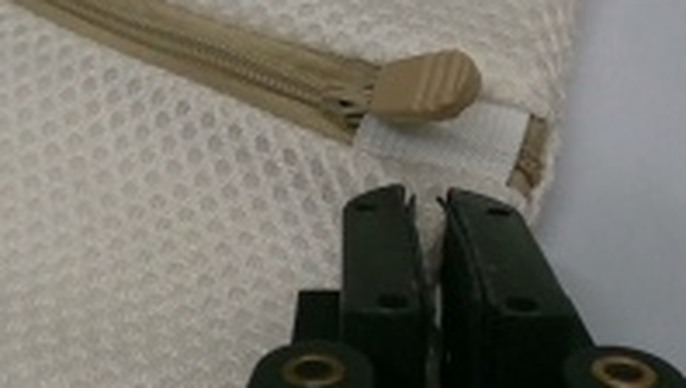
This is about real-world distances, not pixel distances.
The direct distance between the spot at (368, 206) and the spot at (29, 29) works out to 8.6 cm.
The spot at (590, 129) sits 14.0 cm from the camera.
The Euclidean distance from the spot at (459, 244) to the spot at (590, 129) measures 6.1 cm.
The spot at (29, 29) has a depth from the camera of 14.8 cm.
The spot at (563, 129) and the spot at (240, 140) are 5.8 cm apart.
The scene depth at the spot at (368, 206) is 10.1 cm.
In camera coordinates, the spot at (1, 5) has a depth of 15.3 cm.
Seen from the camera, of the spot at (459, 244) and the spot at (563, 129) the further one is the spot at (563, 129).
